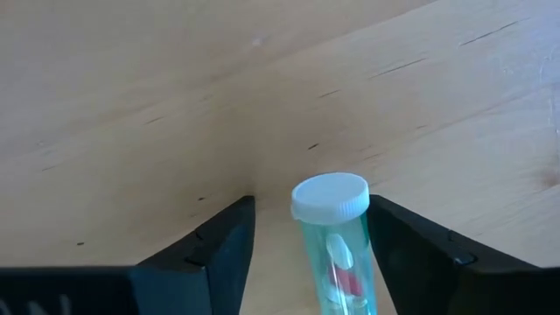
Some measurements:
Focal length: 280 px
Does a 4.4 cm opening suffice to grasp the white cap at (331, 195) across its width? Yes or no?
yes
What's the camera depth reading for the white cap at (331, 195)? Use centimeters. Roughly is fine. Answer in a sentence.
That's 10 cm.
